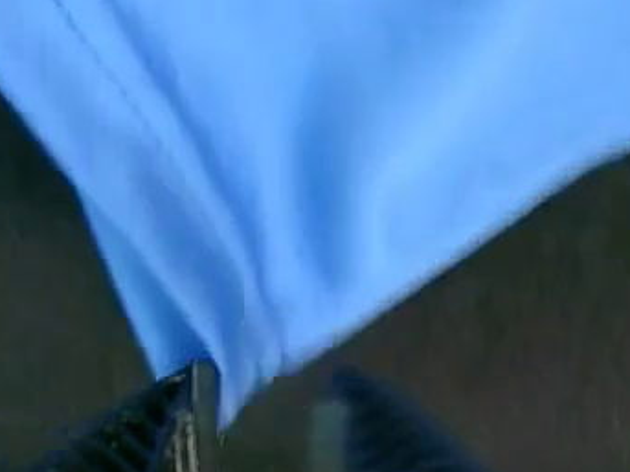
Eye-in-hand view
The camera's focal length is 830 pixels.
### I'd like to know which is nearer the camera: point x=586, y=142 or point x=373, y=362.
point x=586, y=142

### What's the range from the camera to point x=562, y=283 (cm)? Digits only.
17.3

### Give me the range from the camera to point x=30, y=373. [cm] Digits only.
17.7

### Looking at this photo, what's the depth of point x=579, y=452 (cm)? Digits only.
20.7

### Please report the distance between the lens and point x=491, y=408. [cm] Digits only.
19.5

